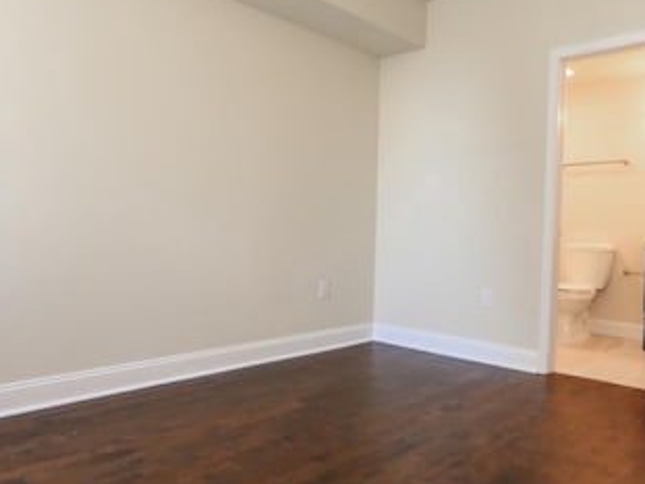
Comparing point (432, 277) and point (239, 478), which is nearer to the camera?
point (239, 478)

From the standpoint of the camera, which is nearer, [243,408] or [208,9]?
[243,408]

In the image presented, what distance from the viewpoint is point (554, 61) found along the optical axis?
2896 millimetres

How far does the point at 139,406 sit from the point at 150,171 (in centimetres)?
117

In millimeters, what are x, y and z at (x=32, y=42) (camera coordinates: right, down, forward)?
(-1223, -875, 2608)

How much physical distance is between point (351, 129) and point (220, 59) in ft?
3.44

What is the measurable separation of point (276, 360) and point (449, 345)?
1.15m

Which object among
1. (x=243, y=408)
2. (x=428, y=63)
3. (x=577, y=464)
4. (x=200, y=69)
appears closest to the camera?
(x=577, y=464)

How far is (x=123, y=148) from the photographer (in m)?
2.86

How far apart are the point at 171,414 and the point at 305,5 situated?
233cm

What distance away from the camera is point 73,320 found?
2.77m

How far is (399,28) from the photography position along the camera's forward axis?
3.45 meters

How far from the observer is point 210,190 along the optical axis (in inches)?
125

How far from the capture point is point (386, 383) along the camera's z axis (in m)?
2.88

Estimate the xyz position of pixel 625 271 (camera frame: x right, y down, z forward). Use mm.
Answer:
(2567, 244, 3969)

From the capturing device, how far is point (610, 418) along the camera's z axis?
7.19 ft

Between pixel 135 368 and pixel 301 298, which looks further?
pixel 301 298

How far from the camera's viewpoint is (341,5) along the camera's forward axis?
3131mm

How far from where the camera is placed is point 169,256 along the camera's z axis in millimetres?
3038

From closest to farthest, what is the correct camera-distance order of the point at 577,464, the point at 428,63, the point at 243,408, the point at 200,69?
the point at 577,464, the point at 243,408, the point at 200,69, the point at 428,63

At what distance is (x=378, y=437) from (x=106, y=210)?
1730mm

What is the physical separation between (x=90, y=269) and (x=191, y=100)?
1.03 metres

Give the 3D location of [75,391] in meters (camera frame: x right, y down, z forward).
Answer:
(-1.12, 0.71, 2.77)
